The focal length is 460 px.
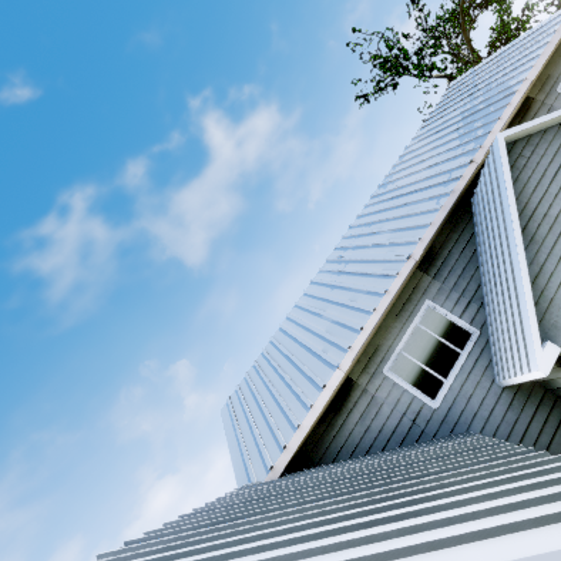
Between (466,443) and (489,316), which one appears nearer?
(466,443)

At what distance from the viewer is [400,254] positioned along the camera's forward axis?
1084 cm

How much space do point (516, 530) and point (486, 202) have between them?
314 inches

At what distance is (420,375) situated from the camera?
1036 centimetres

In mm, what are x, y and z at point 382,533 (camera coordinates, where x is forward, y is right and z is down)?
(3187, 698, 1620)

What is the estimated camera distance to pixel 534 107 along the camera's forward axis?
1121 cm

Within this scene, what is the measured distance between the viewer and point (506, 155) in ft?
25.4

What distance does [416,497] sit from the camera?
13.3 feet

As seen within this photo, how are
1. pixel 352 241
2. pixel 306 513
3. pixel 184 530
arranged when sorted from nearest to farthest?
1. pixel 306 513
2. pixel 184 530
3. pixel 352 241

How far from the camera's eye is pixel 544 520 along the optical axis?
257 centimetres

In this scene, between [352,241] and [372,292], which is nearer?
[372,292]

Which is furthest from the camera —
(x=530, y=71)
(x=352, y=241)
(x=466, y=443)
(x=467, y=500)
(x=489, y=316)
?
(x=352, y=241)

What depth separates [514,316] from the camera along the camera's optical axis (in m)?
7.85

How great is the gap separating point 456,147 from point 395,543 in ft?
37.8

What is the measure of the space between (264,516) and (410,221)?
335 inches

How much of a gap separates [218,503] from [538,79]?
1270 centimetres

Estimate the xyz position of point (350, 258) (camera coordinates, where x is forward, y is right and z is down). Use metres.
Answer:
(14.14, 2.29, -0.76)

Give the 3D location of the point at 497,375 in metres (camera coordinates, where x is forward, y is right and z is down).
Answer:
(9.45, 4.62, 1.95)

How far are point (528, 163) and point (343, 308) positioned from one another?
5925mm

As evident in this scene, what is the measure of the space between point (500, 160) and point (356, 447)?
22.0ft

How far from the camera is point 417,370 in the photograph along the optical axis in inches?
409

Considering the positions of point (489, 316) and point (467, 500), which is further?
point (489, 316)

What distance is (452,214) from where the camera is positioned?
435 inches
